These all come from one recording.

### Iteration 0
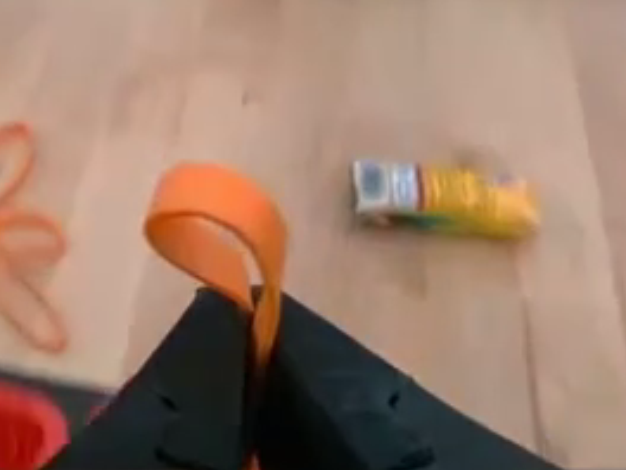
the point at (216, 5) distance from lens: 50.1cm
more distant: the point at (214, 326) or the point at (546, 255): The point at (546, 255)
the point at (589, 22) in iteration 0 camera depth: 53.1cm
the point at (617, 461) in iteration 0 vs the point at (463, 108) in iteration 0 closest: The point at (617, 461) in iteration 0

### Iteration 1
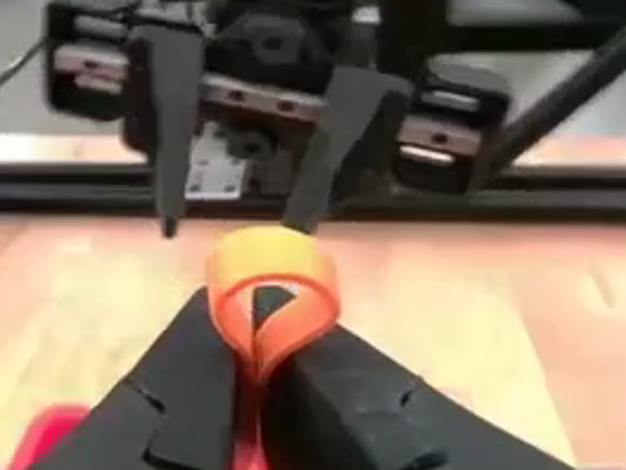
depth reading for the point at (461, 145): 31.4cm

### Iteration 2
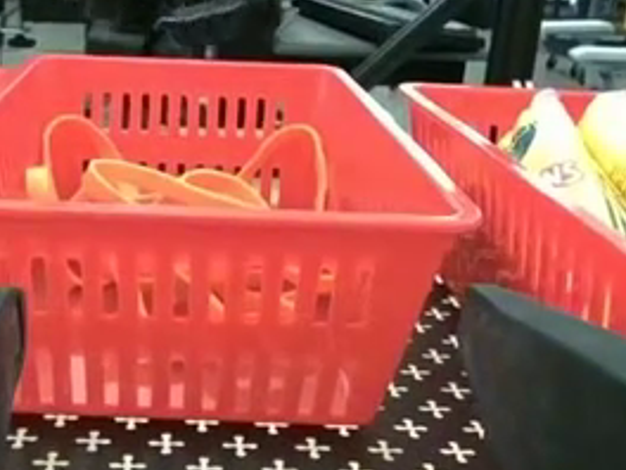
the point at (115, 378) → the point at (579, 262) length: 9.8cm
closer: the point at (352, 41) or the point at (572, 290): The point at (572, 290)
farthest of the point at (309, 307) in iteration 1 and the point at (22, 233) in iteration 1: The point at (22, 233) in iteration 1
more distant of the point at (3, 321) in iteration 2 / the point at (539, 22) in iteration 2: The point at (539, 22) in iteration 2
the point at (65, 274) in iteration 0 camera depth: 37.7cm
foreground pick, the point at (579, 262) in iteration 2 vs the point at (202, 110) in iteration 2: The point at (579, 262) in iteration 2
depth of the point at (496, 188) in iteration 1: 69.0cm
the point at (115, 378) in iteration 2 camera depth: 16.6cm
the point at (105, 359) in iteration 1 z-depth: 50.3cm
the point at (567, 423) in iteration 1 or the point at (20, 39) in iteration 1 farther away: The point at (20, 39) in iteration 1
